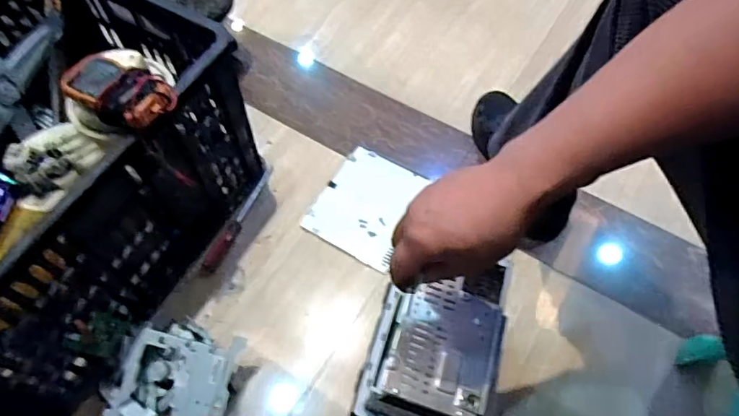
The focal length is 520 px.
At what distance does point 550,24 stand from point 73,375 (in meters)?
1.017

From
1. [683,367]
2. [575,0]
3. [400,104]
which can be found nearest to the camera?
[683,367]

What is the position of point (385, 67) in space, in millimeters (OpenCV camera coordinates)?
(29, -264, 974)

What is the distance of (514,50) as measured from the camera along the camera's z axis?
3.314 feet

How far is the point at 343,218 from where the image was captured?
0.821 m

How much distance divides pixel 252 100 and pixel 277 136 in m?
0.094

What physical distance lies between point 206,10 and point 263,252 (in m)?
0.412

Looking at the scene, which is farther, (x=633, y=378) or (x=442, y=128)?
(x=442, y=128)

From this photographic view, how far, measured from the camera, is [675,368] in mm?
686

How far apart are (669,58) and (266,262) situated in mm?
600

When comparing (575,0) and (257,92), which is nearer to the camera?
(257,92)

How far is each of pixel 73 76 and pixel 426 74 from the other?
0.602m

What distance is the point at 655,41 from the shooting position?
32.5 cm

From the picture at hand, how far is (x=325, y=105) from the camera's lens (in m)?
0.939

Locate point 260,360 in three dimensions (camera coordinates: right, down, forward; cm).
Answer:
(-15.1, 21.0, 71.6)

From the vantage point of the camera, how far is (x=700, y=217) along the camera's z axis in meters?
0.442

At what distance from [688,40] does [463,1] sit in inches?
33.54

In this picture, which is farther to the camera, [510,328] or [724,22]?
[510,328]

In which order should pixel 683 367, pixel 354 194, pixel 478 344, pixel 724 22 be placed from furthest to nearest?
pixel 354 194
pixel 683 367
pixel 478 344
pixel 724 22

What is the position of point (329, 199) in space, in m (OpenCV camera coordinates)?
(-0.065, -0.013, 0.840)

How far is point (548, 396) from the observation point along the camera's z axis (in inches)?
26.97

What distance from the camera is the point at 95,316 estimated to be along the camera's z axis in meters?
0.644

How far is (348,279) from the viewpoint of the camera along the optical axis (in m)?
0.771
